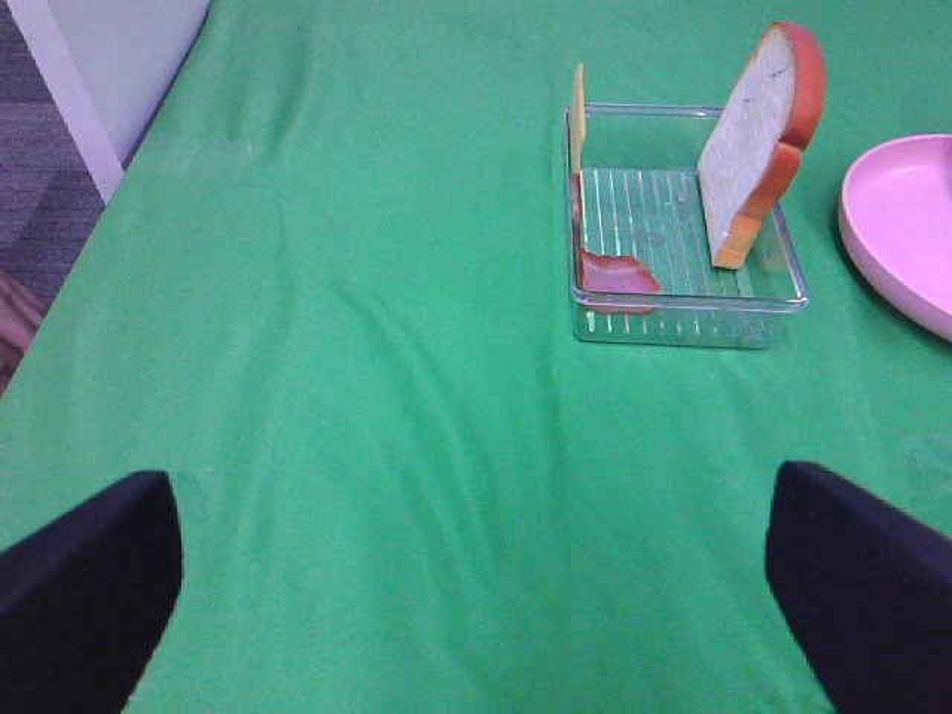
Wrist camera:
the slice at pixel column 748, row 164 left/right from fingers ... right by 0.177 metres
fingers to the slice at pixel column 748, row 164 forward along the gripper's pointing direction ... 0.361 metres
